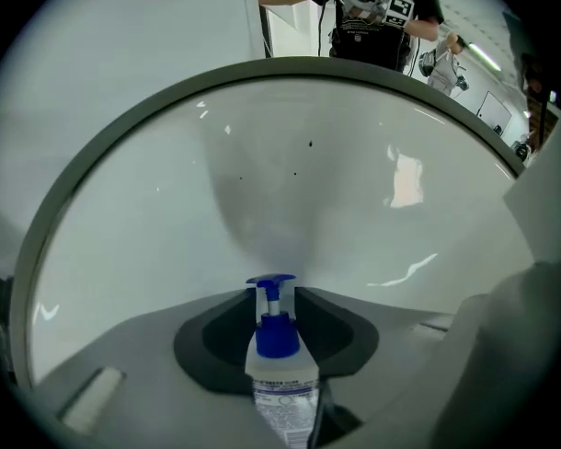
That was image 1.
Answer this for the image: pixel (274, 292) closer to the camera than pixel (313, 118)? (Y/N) N.
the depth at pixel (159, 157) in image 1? ~2.5 inches.
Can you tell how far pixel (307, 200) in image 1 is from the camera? ~3.4 inches.
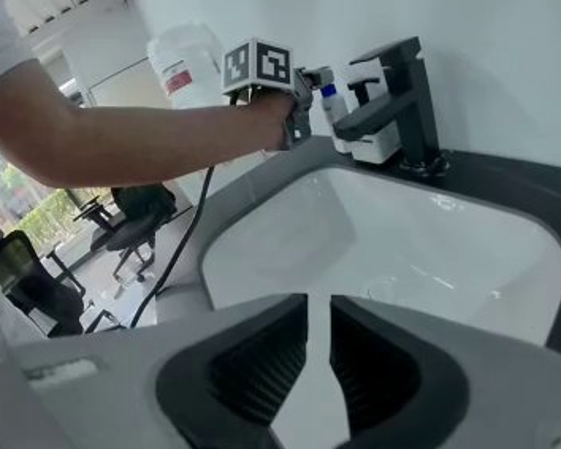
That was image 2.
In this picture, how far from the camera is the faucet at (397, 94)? ~9.4 inches.
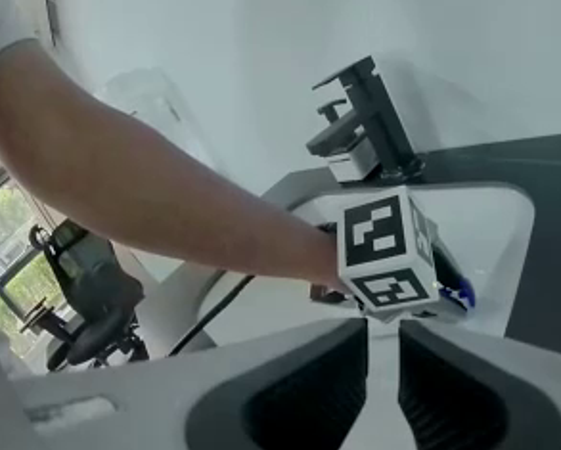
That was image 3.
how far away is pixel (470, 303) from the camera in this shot ~11.5 inches.
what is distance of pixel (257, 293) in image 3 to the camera ~19.4 inches.
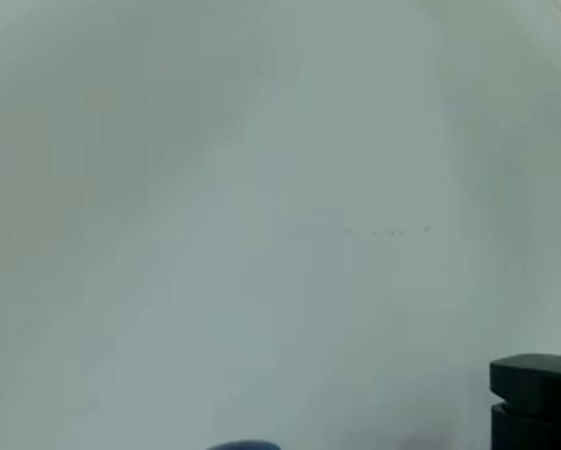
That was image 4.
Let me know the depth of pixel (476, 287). ~8.5 inches.
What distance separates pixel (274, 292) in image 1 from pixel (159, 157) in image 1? ~4.7 inches.
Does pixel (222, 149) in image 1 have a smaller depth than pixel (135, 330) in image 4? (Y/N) Y.
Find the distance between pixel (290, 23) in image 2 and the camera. ~16.0 inches.
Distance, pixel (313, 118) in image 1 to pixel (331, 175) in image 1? ~1.5 inches.
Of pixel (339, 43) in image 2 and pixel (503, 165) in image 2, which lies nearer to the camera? Pixel (503, 165) in image 2.
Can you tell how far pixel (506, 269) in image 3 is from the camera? ~10.6 inches.
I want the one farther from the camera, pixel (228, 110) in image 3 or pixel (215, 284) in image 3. Pixel (228, 110) in image 3.
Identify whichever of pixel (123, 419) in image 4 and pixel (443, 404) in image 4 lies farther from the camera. Pixel (443, 404) in image 4.
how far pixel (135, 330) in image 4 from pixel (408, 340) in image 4 ~6.8 inches.
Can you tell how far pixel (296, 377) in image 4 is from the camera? ~6.4 inches.
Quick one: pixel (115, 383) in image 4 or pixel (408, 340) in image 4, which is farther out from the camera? Pixel (408, 340) in image 4.
